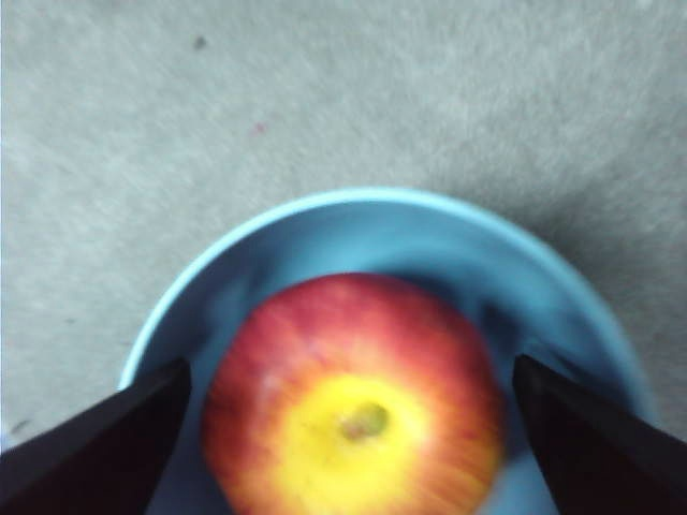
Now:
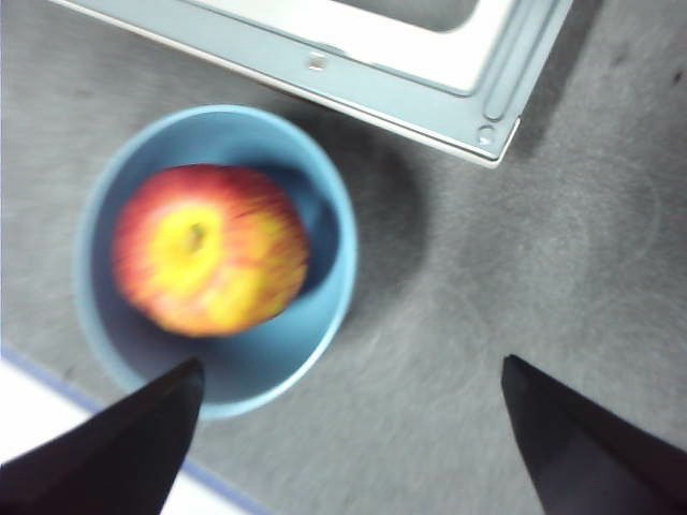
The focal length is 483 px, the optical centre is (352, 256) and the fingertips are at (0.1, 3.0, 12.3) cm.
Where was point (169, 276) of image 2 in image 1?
[303, 476]
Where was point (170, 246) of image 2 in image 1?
[325, 421]
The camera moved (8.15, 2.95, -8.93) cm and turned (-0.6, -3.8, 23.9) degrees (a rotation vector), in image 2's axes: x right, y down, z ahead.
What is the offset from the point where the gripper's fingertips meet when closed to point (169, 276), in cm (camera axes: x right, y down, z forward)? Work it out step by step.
Same point in image 1: (303, 476)
Lens distortion: small
Without the rotation = (303, 476) rotated by (0.6, 3.8, -23.9) degrees = (426, 465)
Disparity in x = 426 − 169 = 257 px
Pixels from centre = 426 − 352 = 74 px
Depth = (focal length × move right − pixels from centre × move ahead) / disparity = (483 × 8.15 − 74 × (-8.93)) / 257 = (3936.45 − (-660.82)) / 257 = 4597.27 / 257 = 17.9 cm
Right of the camera = (x − centre x) × depth / focal length = (169 − 352) × 17.9 / 483 = -6.8 cm
Down from the camera = (y − centre y) × depth / focal length = (276 − 256) × 17.9 / 483 = 0.7 cm
From the fingertips = (right, down, depth) − fingertips = (-6.8, 0.7, 17.9) − (0.1, 3.0, 12.3) = (-6.9, -2.3, 5.6) cm
Would the fingertips close on that exact spot? no
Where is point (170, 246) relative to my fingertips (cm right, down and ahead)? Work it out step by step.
Same point in image 1: (325, 421)
Lens distortion: small
Without the rotation = (325, 421) rotated by (0.6, 3.8, -23.9) degrees = (424, 406)
Disparity in x = 424 − 170 = 254 px
Pixels from centre = 424 − 352 = 72 px
Depth = (focal length × move right − pixels from centre × move ahead) / disparity = (483 × 8.15 − 72 × (-8.93)) / 254 = (3936.45 − (-642.96)) / 254 = 4579.41 / 254 = 18.0 cm
Right of the camera = (x − centre x) × depth / focal length = (170 − 352) × 18.0 / 483 = -6.8 cm
Down from the camera = (y − centre y) × depth / focal length = (246 − 256) × 18.0 / 483 = -0.4 cm
From the fingertips = (right, down, depth) − fingertips = (-6.8, -0.4, 18.0) − (0.1, 3.0, 12.3) = (-6.9, -3.4, 5.7) cm
Would the fingertips close on that exact spot? no
